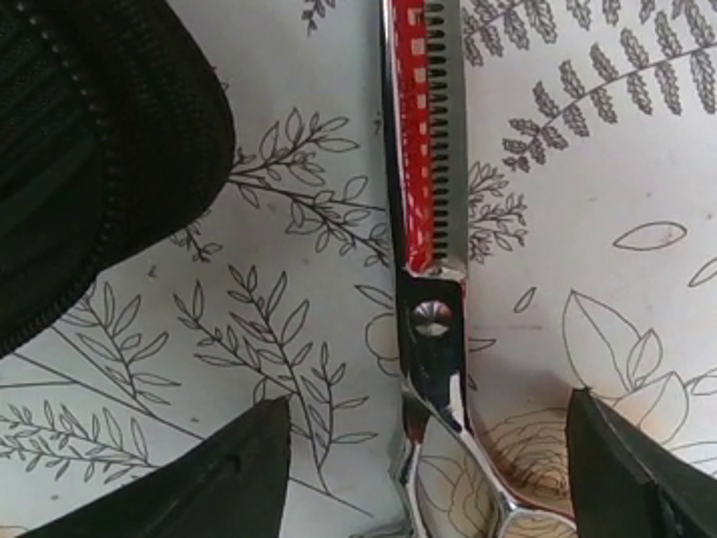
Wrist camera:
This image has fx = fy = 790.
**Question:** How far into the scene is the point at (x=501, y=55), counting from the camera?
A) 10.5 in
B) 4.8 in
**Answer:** B

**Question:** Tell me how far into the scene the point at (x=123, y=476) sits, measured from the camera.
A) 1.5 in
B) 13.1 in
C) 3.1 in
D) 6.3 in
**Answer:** D

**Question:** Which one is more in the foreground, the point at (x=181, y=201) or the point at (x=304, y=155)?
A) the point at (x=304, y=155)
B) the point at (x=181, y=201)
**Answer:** B

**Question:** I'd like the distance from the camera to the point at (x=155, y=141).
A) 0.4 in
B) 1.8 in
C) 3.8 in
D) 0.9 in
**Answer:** C

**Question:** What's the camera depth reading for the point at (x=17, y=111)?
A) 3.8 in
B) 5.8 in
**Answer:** A

